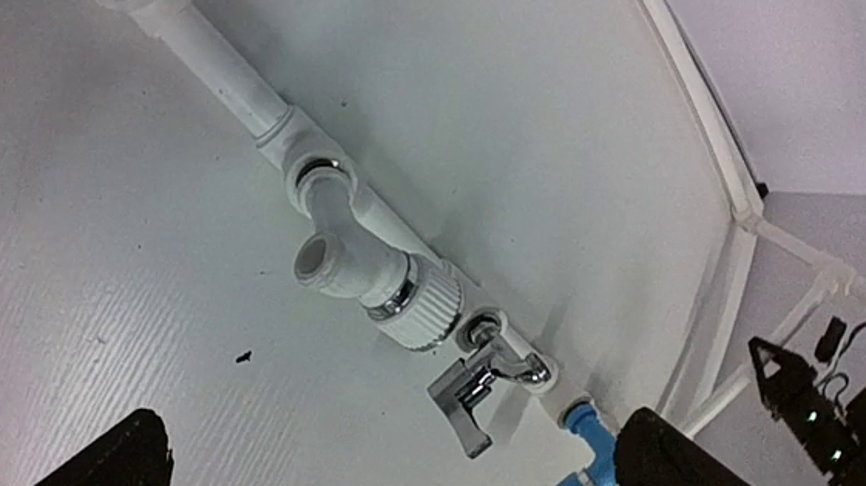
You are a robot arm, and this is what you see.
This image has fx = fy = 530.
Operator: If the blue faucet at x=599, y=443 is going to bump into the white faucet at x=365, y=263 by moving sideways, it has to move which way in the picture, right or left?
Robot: left
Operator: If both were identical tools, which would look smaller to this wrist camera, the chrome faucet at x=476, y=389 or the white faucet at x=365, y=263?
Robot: the chrome faucet
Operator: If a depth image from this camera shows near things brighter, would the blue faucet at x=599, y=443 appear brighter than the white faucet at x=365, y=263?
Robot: no
